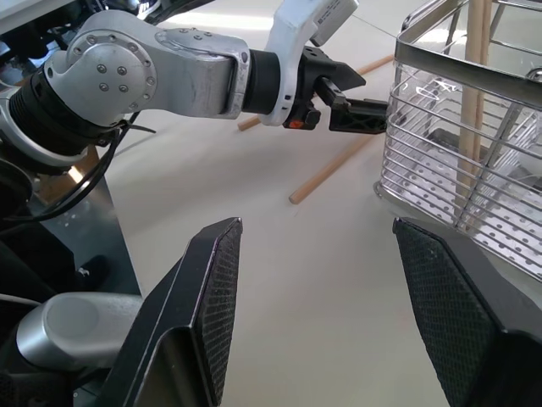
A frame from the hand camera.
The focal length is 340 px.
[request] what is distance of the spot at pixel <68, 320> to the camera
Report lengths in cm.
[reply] about 37.5 cm
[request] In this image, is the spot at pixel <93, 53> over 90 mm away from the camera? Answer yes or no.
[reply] yes
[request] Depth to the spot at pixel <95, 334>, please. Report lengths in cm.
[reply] about 39.1 cm
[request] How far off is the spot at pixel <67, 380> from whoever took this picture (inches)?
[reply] about 14.3 in
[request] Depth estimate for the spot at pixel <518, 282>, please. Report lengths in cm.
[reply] about 21.5 cm
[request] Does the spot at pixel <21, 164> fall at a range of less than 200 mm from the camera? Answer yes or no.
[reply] no
